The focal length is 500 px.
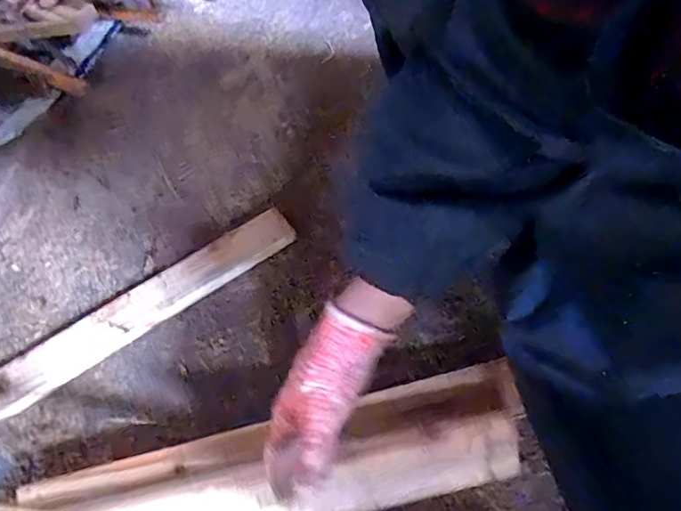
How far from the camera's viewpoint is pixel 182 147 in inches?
28.44

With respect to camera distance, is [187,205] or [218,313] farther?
[187,205]

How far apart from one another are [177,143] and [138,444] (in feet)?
1.379

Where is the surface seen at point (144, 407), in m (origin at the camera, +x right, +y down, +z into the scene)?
(-0.223, 0.173, 0.551)

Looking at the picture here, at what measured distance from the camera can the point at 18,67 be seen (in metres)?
0.747

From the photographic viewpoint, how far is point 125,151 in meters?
0.709

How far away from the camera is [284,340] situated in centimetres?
59.3

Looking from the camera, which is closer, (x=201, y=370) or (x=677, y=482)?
(x=677, y=482)

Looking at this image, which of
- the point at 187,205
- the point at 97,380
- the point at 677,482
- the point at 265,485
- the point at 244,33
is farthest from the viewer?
the point at 244,33

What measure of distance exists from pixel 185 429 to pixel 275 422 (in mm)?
214

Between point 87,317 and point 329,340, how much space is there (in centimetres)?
36.2

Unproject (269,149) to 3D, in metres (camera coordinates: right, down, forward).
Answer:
(-0.106, -0.156, 0.723)

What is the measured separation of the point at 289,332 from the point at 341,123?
31.4 centimetres

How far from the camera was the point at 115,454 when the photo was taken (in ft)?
1.734

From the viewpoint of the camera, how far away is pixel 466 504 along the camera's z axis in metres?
0.501

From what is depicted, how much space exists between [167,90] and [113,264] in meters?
0.305

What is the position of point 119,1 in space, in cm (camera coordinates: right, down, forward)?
(-35.1, -40.4, 76.7)

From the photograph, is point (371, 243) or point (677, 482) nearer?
point (677, 482)

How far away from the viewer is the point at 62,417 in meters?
0.538

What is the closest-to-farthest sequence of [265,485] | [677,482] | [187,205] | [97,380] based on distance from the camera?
[677,482] → [265,485] → [97,380] → [187,205]

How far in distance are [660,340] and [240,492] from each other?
1.167 feet

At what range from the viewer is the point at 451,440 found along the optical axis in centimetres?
48.5

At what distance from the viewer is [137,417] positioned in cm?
54.6
